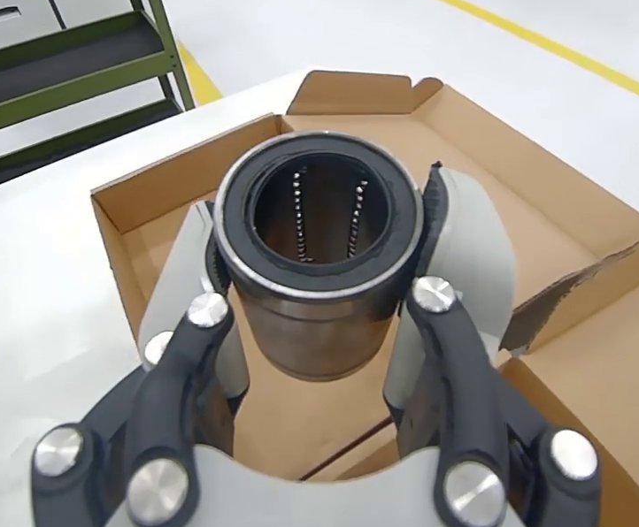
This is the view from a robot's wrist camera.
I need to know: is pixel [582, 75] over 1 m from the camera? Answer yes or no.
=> Yes.
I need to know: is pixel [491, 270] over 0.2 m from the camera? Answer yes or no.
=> No.
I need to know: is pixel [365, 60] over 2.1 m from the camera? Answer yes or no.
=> No.
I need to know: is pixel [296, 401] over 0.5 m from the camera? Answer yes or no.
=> No.
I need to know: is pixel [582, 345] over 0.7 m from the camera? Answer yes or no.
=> No.
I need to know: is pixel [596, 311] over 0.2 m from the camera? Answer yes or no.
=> Yes.
